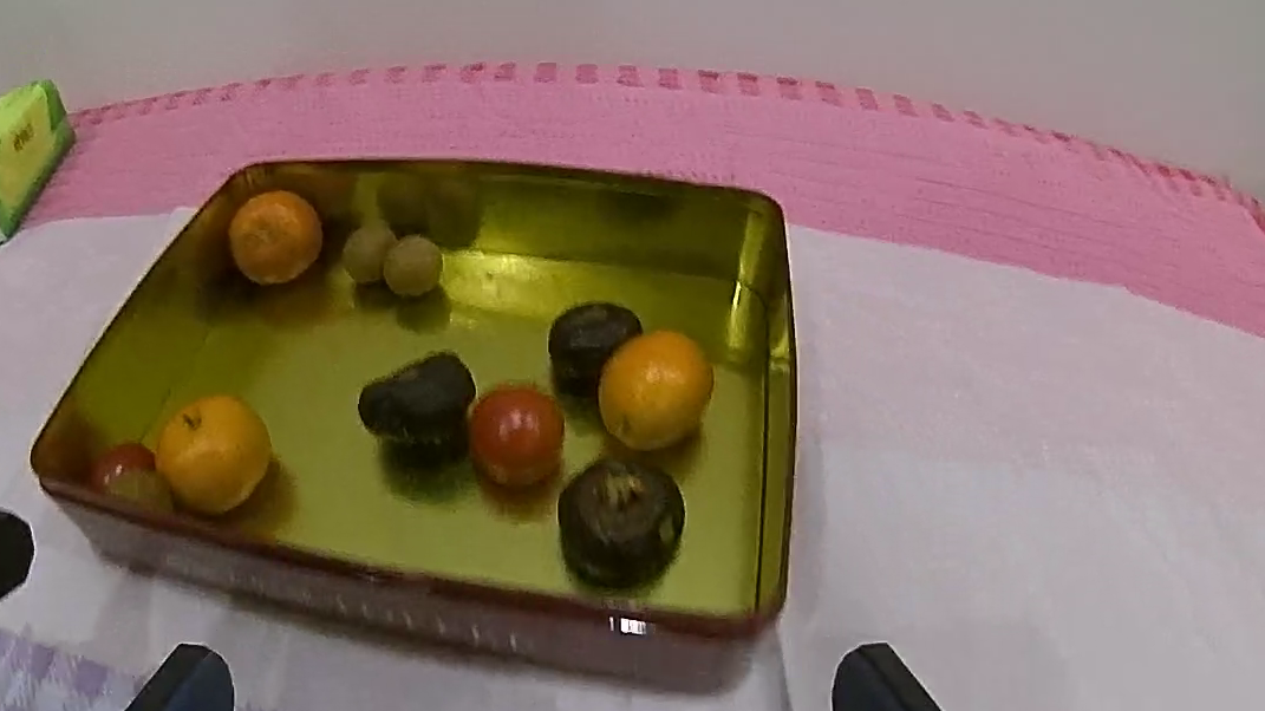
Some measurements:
Width of the dark fruit please. Measure in cm. Number only.

3.6

Width of the red tomato please. Measure in cm. Number only.

3.0

